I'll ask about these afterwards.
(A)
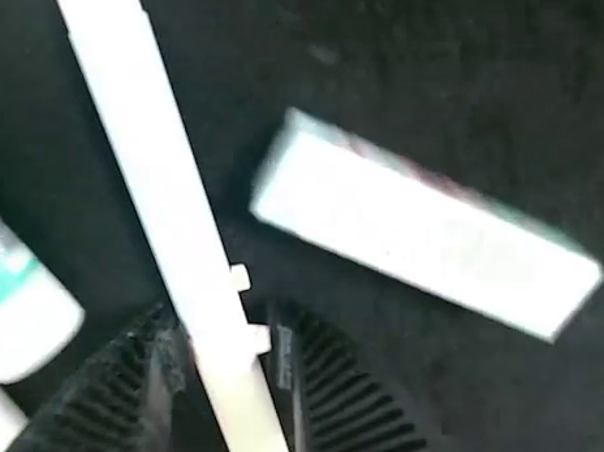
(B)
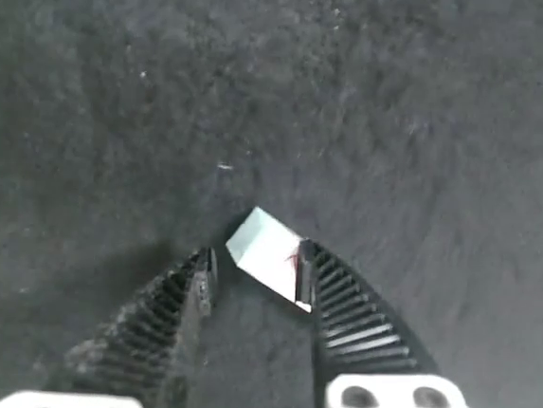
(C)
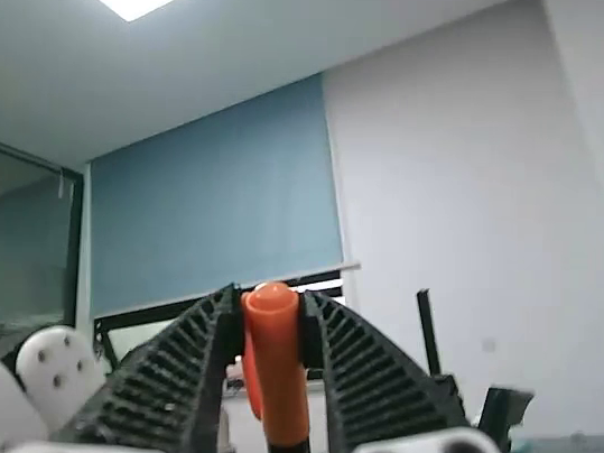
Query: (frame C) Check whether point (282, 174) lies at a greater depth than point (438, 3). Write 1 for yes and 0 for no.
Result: 1
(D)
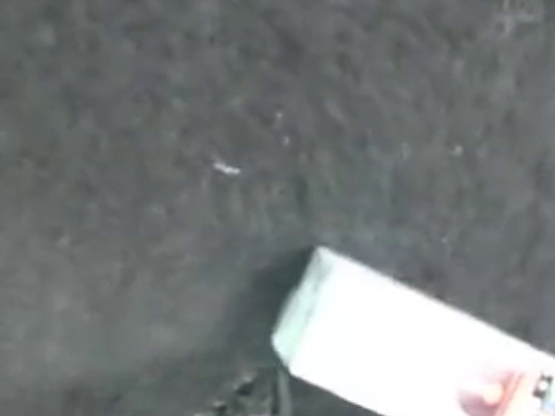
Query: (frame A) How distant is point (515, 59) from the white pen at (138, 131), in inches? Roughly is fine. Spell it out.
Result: Three inches
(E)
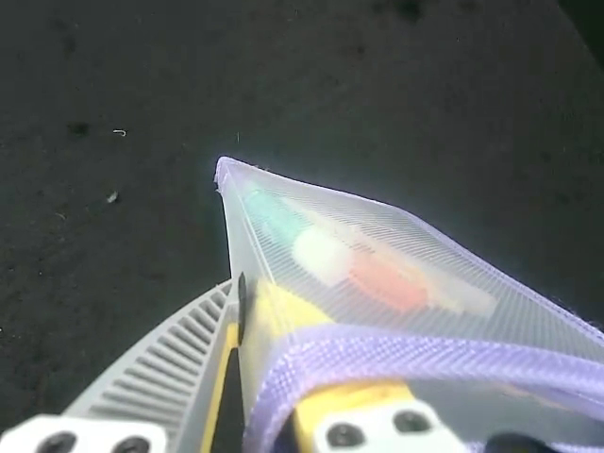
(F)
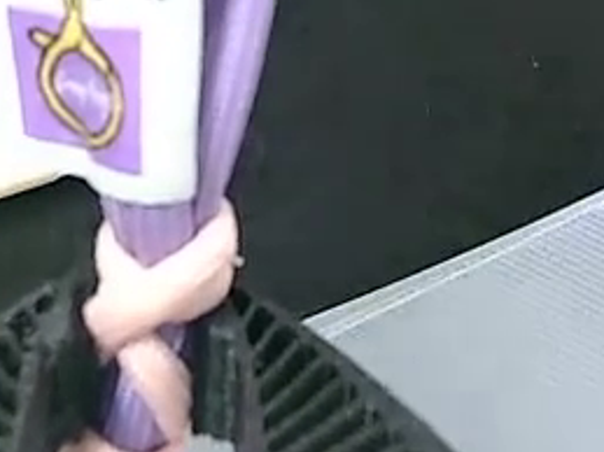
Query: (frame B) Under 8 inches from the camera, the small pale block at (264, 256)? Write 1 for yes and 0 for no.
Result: 1
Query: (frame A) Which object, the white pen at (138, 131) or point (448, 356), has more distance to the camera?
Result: Point (448, 356)
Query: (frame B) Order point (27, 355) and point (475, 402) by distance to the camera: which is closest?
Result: Point (27, 355)
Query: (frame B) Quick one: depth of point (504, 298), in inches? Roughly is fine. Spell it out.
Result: Eight inches
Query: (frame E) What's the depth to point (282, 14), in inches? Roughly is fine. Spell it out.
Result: Twelve inches
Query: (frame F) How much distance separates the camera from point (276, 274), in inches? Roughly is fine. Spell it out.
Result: Ten inches
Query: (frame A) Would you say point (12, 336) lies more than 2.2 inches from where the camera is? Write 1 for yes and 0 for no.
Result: 1
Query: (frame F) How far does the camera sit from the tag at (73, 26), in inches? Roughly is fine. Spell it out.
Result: Four inches
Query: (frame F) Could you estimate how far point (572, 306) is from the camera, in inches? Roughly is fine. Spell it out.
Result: Eleven inches
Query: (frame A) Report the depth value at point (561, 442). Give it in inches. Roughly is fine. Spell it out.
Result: Six inches
